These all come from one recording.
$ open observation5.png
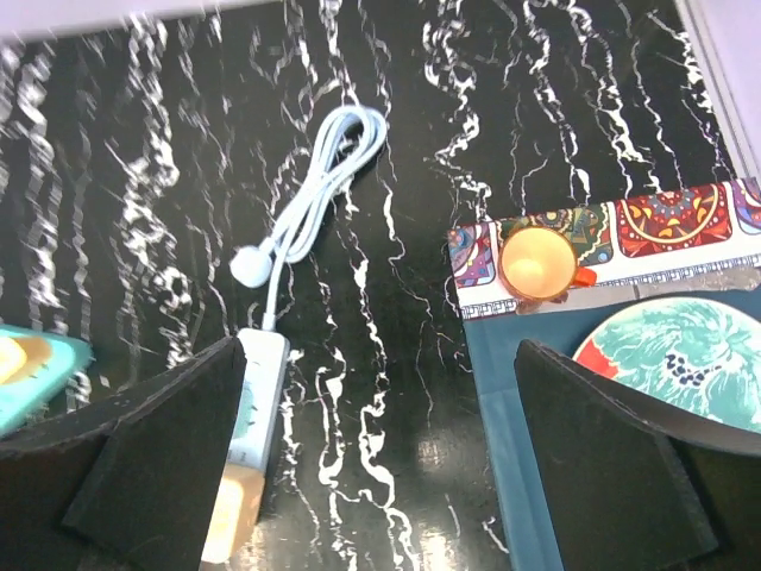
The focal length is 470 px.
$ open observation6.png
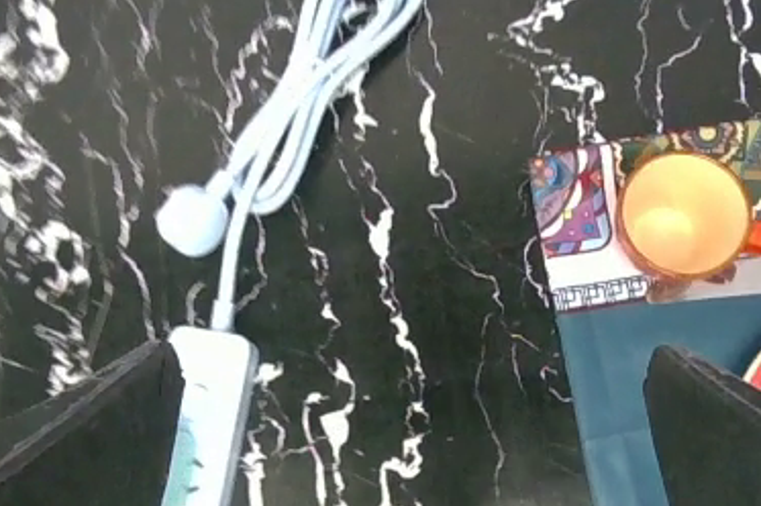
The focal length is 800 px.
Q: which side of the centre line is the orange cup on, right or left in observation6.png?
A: Right
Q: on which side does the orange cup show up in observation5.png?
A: Right
